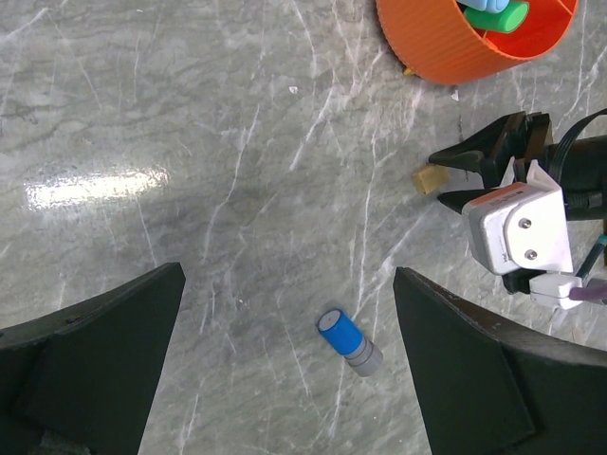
### The blue cap at (x=336, y=327) — how far ahead of the fingertips along the approach axis, in centimeters? Number only.
5

### Is the orange organiser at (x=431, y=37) further left than the gripper is? Write 1 for yes and 0 for no.
0

### Robot self-check: advance 50 centimeters in gripper direction; still short of the orange organiser? Write 1 for yes and 0 for no.
0

### side-to-side offset of the blue cap at (x=336, y=327) from fingertips
Report lengths in centimeters. Number only. Use signs: + is left.
-3

